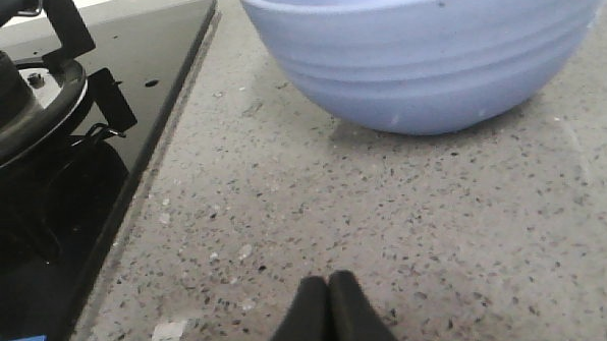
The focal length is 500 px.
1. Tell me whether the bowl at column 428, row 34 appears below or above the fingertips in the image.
In the image, the bowl at column 428, row 34 is above the fingertips.
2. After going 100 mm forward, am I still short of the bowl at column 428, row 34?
no
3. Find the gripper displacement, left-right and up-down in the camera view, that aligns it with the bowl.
To center the bowl on the tool axis, the gripper moves 29 mm to the right and 58 mm up.
